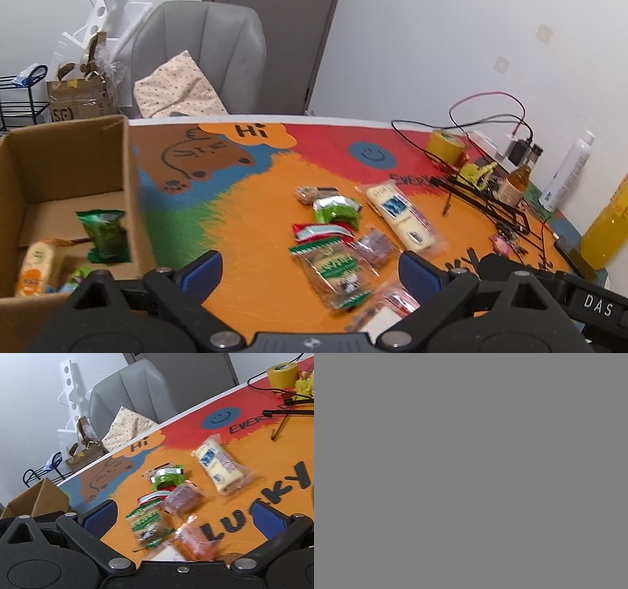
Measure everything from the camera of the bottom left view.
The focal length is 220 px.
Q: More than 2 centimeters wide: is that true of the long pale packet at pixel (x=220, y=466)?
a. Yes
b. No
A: a. Yes
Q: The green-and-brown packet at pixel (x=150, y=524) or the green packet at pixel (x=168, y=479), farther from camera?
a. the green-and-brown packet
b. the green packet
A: b. the green packet
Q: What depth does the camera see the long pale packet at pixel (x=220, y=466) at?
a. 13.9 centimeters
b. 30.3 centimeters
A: b. 30.3 centimeters
